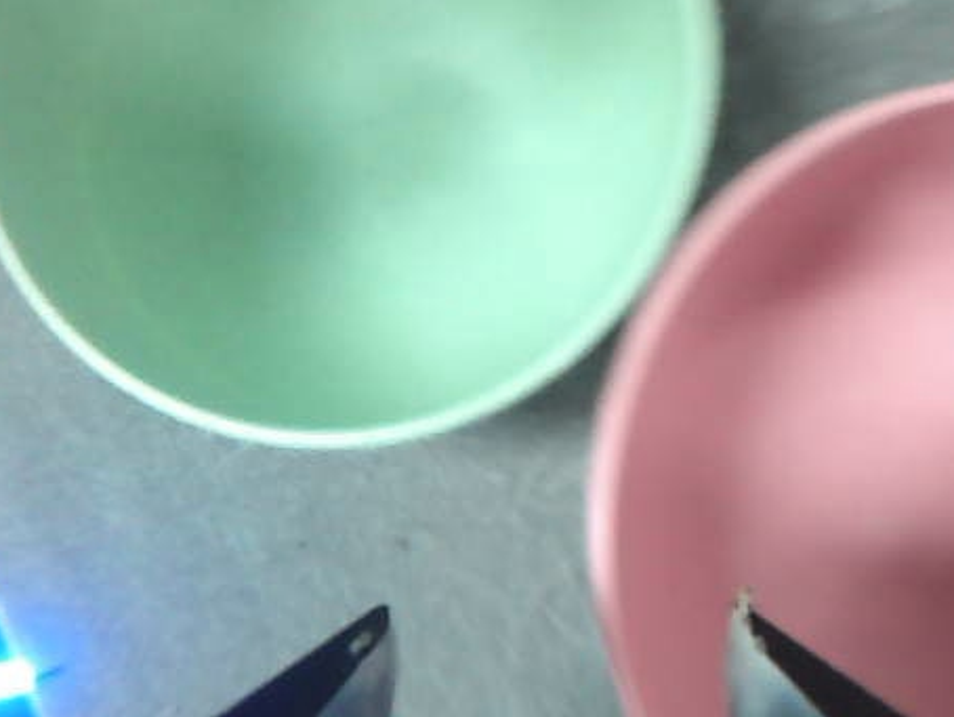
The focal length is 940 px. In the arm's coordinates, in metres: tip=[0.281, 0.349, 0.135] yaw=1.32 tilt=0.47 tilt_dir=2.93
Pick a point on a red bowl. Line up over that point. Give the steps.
Red bowl: at (944, 429)
Spot straight below the gripper: (565, 589)
Error right in the image ≈ 0.092 m
Error up in the image ≈ 0.041 m
Image right, in the arm's axes = (cos(yaw), sin(yaw)) = (cos(1.32), sin(1.32)) = (0.248, 0.969)
Image up, in the arm's axes = (-sin(yaw), cos(yaw)) = (-0.969, 0.248)
Move = error right × image right + error up × image up = 0.092 × (0.248, 0.969) + 0.041 × (-0.969, 0.248) = (-0.017, 0.099) m
Goal = tip + move = (0.281, 0.349) + (-0.017, 0.099) = (0.264, 0.448) m
Length of the move = √((-0.017)² + 0.099²) = 0.100 m
Lined up before the move (within 0.02 m)? 0.100 ≥ 0.02, so no
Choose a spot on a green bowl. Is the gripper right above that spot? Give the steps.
Green bowl: at (328, 154)
Spot straight below the gripper: (565, 589)
Error right in the image ≈ -0.063 m
Error up in the image ≈ 0.113 m
Image right, in the arm's axes = (cos(yaw), sin(yaw)) = (cos(1.32), sin(1.32)) = (0.248, 0.969)
Image up, in the arm's axes = (-sin(yaw), cos(yaw)) = (-0.969, 0.248)
Move = error right × image right + error up × image up = -0.063 × (0.248, 0.969) + 0.113 × (-0.969, 0.248) = (-0.125, -0.033) m
Goal = tip + move = (0.281, 0.349) + (-0.125, -0.033) = (0.156, 0.316) m
Length of the move = √((-0.125)² + (-0.033)²) = 0.129 m
Lined up (within 0.02 m)? 0.129 ≥ 0.02, so no
